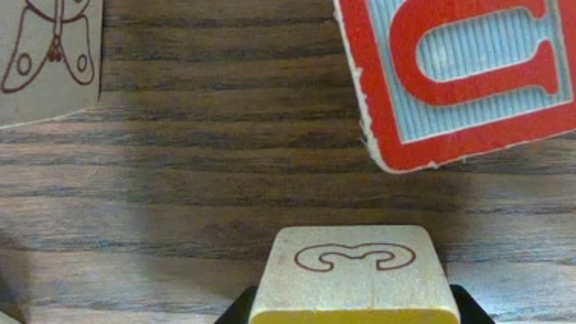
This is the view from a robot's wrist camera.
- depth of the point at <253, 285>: 0.096 m
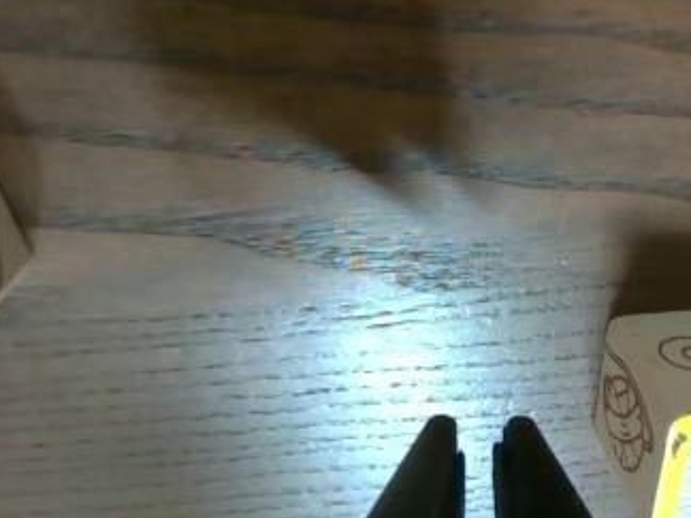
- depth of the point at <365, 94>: 0.111 m
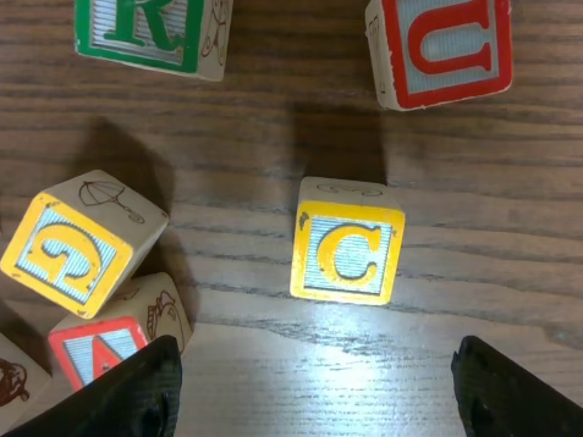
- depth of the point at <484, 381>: 0.077 m
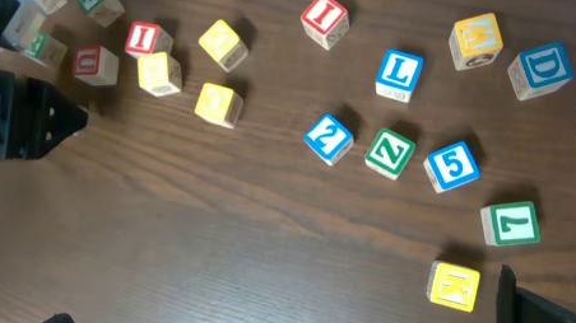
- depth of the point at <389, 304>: 0.339 m
